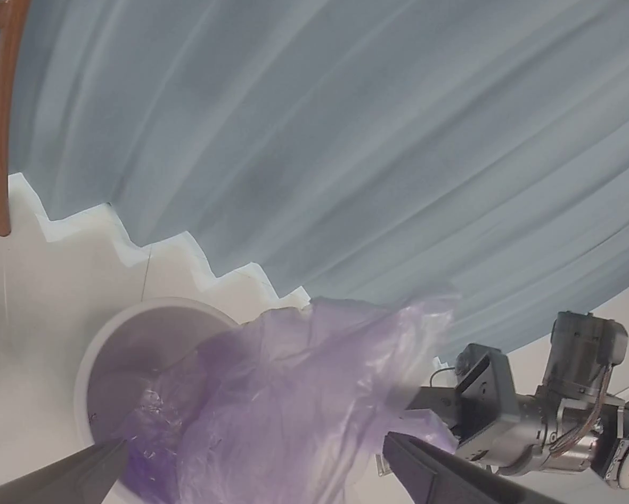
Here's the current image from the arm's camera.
Question: Say how far pixel (229, 106) is from pixel (193, 335).
A) 308 mm B) 161 mm
Answer: A) 308 mm

Question: What distance is pixel (229, 106) from the camera at?
A) 134 mm B) 216 mm C) 349 mm
Answer: C) 349 mm

Question: I need to know which of pixel (284, 49) and pixel (350, 127) is farther from the camera.
A) pixel (350, 127) B) pixel (284, 49)
Answer: A) pixel (350, 127)

